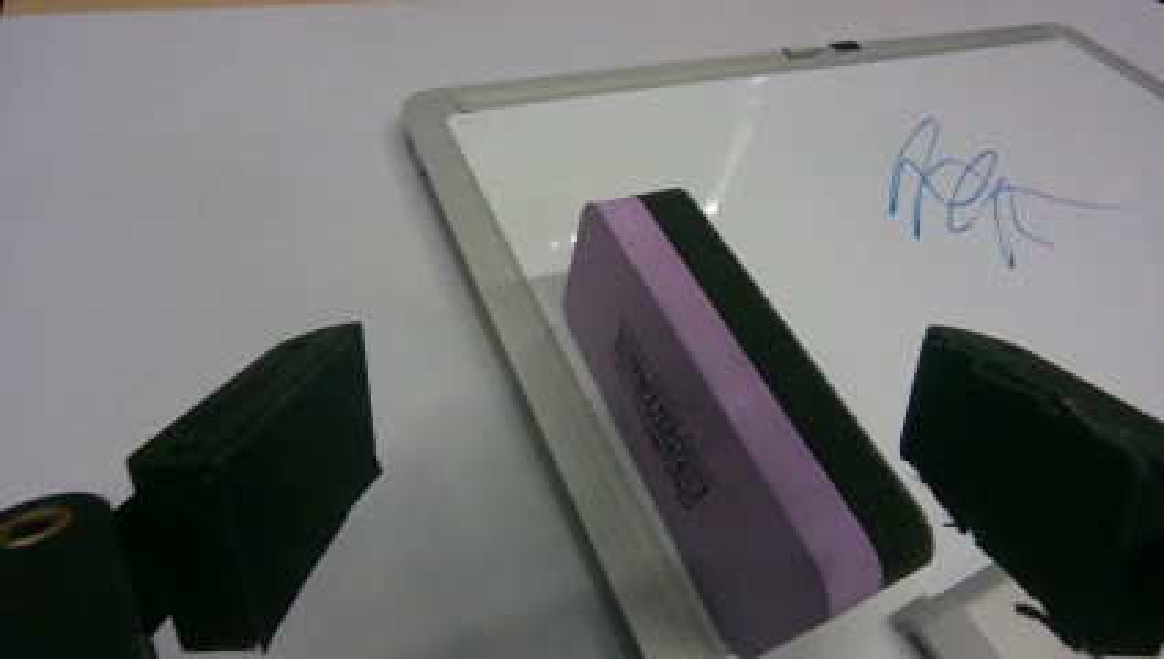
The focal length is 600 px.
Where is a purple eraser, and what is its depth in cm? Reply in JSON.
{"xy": [778, 553], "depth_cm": 11.3}
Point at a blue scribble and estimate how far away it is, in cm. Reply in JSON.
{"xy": [964, 185], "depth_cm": 27.3}
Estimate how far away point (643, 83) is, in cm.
28.8
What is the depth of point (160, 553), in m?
0.061
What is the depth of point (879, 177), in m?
0.268
